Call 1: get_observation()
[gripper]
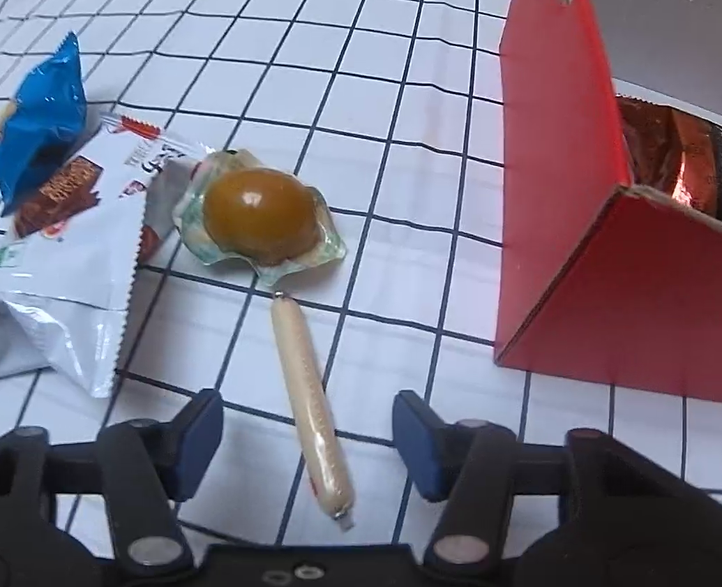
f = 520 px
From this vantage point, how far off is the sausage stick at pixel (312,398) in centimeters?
18.0 cm

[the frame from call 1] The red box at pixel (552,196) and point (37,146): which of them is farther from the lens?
point (37,146)

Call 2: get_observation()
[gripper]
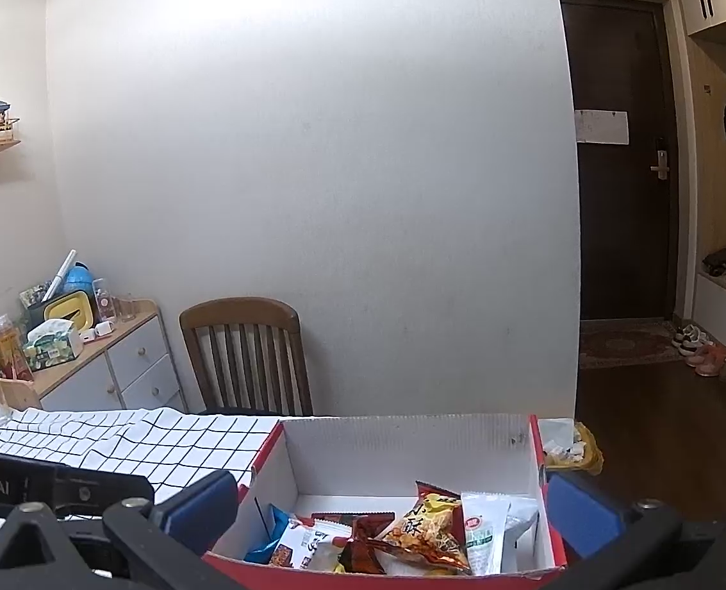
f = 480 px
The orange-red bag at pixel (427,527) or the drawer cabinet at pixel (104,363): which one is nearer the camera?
the orange-red bag

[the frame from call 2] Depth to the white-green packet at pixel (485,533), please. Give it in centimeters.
35.1 cm

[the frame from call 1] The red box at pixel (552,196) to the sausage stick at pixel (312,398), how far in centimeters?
10.6 cm

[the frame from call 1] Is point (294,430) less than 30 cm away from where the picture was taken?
yes

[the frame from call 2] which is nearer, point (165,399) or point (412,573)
point (412,573)

